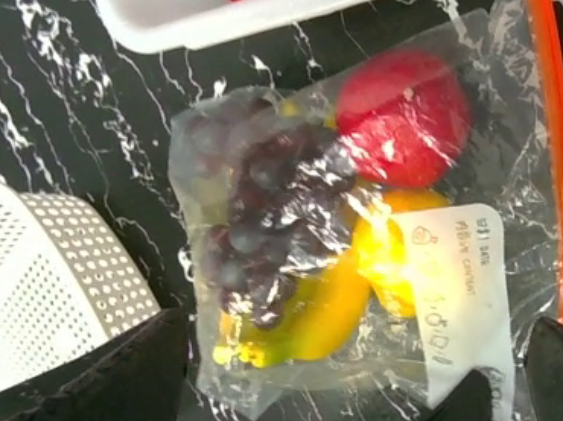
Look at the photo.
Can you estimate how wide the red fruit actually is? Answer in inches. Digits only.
2.7
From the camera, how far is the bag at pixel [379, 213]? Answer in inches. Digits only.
12.8
